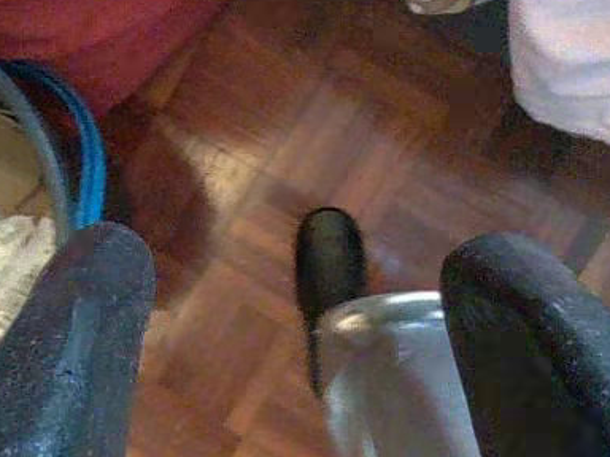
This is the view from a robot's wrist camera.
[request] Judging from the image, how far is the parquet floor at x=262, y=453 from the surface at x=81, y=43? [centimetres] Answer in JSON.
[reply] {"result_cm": 43.8}
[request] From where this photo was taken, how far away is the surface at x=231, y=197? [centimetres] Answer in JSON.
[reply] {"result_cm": 65.8}
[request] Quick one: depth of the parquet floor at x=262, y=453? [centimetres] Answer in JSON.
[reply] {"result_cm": 66.2}
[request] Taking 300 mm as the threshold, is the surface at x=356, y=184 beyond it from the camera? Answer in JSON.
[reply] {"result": true}
